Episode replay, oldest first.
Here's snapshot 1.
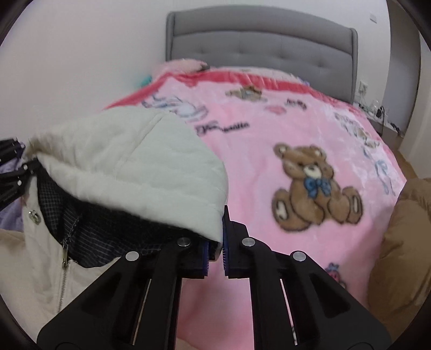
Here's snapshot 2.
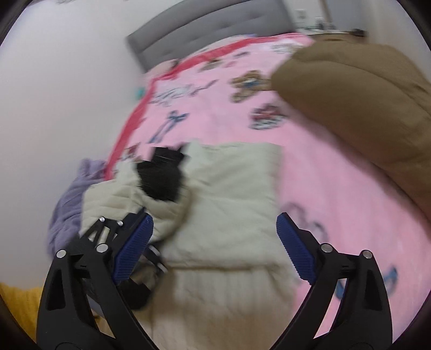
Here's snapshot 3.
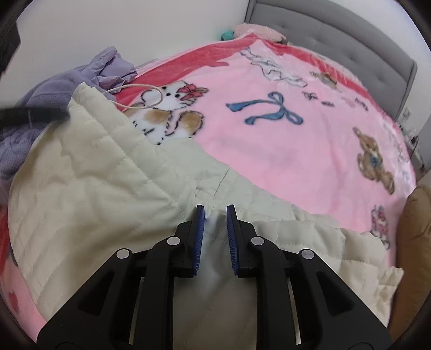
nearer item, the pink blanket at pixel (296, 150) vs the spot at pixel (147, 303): The spot at pixel (147, 303)
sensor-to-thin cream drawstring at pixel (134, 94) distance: 322 mm
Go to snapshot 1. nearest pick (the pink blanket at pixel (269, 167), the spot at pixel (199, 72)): The pink blanket at pixel (269, 167)
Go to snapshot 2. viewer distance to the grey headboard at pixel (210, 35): 1094 mm
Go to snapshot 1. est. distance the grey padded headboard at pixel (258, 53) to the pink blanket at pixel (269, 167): 1038 mm
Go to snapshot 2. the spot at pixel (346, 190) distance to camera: 211 mm
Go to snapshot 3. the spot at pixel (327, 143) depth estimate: 310 mm
